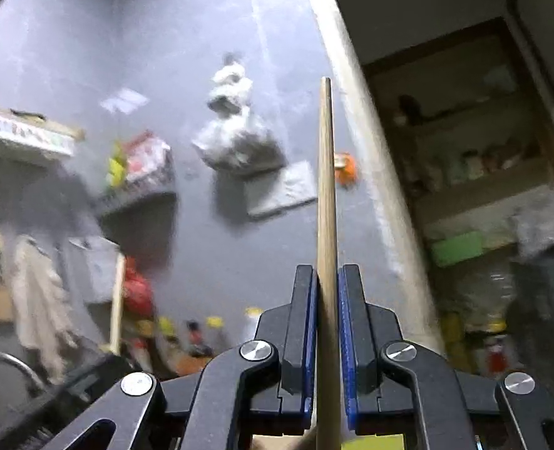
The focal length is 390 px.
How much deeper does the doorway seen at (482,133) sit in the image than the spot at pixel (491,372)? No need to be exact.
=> 1ft.
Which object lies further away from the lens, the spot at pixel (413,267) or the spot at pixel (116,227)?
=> The spot at pixel (116,227) is the more distant one.
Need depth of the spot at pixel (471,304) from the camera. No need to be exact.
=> Maybe 6ft.
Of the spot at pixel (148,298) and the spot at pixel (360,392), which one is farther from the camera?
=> The spot at pixel (148,298).
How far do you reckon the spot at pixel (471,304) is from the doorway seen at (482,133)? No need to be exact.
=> It's about 3ft.
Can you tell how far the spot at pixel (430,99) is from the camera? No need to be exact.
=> About 6ft from the camera.
